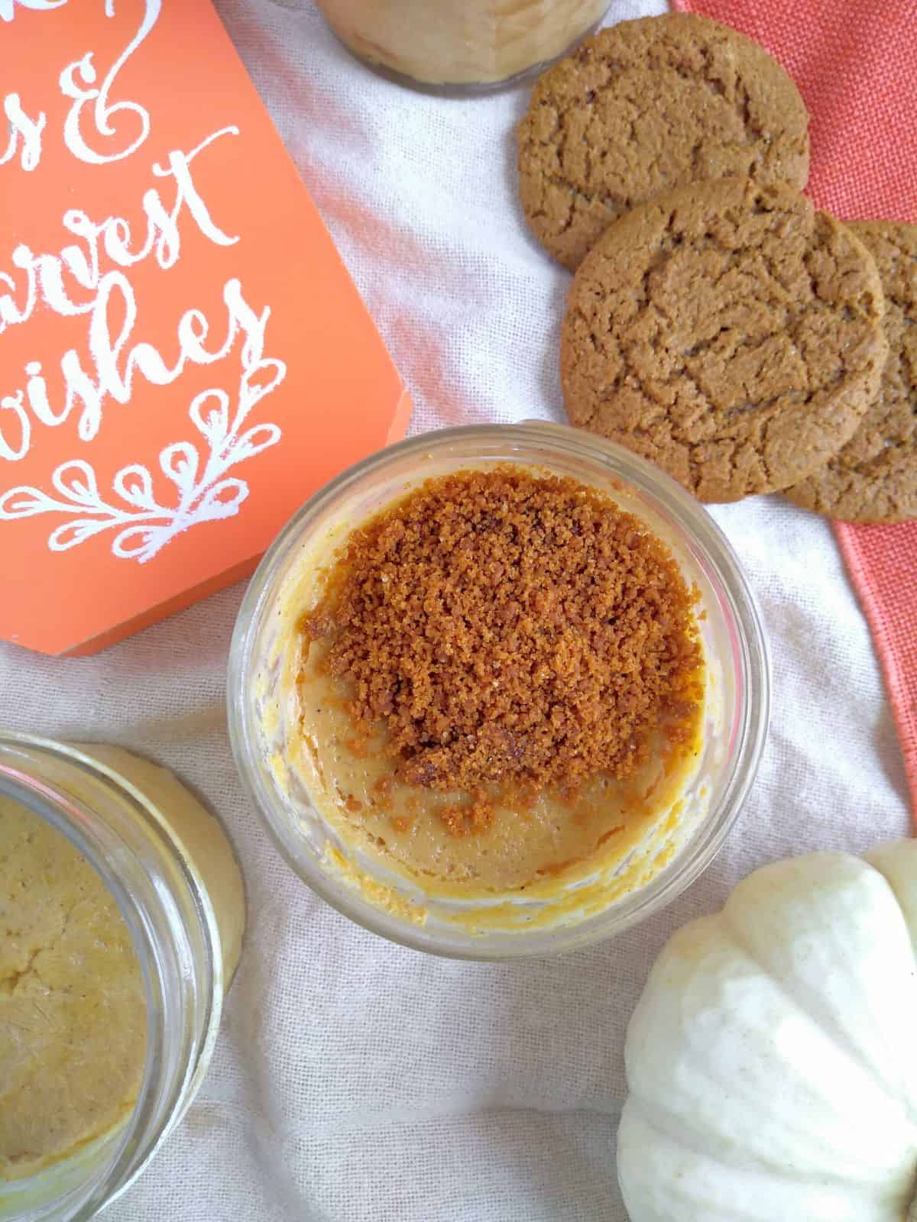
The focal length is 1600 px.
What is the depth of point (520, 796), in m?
0.251
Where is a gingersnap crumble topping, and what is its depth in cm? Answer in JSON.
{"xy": [510, 638], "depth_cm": 24.4}
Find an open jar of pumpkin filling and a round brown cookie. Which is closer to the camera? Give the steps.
Open jar of pumpkin filling: pixel (500, 692), depth ≈ 24.4 cm
Round brown cookie: pixel (724, 337), depth ≈ 28.1 cm
Comparison: 24.4 < 28.1
Answer: open jar of pumpkin filling
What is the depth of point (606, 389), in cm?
28.5
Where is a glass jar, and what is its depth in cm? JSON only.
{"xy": [503, 914], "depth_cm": 26.0}
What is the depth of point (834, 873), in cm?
26.6
